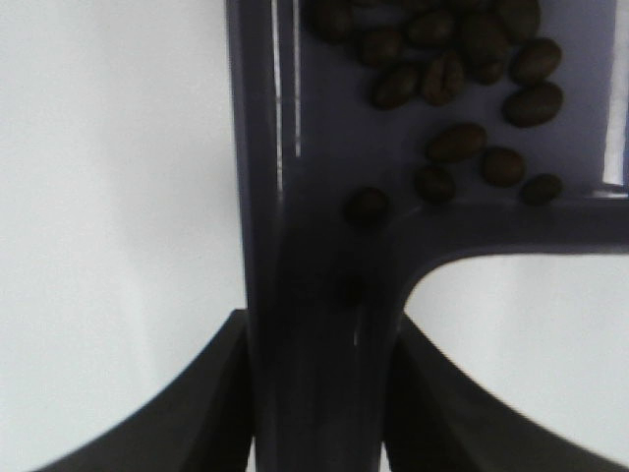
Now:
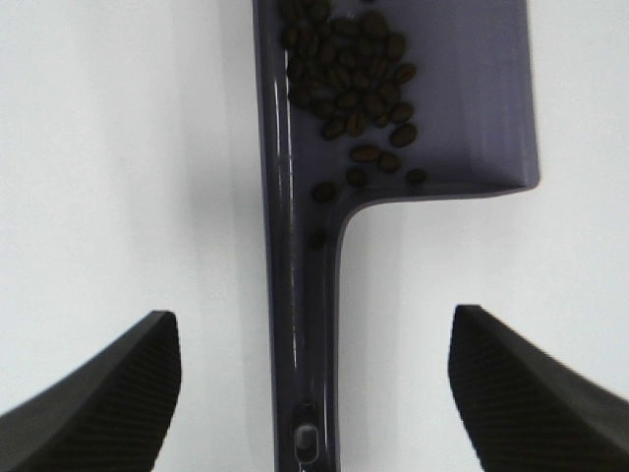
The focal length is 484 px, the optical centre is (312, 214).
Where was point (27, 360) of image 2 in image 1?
[26, 226]
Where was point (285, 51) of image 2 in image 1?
out of view
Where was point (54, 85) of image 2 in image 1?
out of view
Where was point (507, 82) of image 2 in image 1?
out of view
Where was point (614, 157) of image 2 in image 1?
out of view
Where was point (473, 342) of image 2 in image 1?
on the gripper
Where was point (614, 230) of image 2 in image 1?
out of view
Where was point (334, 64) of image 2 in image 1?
out of view
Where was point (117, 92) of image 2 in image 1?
out of view
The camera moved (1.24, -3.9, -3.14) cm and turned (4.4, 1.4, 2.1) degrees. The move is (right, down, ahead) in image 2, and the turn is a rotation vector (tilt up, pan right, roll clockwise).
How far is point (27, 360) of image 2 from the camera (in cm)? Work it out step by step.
Match in image 1: (26, 226)
Lens distortion: small
With the camera's turn undone = (26, 226) rotated by (-4.4, -1.4, -2.1) degrees = (9, 275)
Parallax in y = 275 - 360 = -85 px
Pixels from centre = 275 - 214 = 61 px
Depth = (focal length · move down - pixels from centre · move ahead) / parallax = (484 · (-3.9) - 61 · (-3.14)) / (-85) = (-1887.6 - (-191.54)) / (-85) = -1696.06 / (-85) = 20.0 cm
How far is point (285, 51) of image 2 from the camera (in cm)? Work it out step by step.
Match in image 1: out of view, so can't triangulate
Estimated depth ≈ 18.2 cm
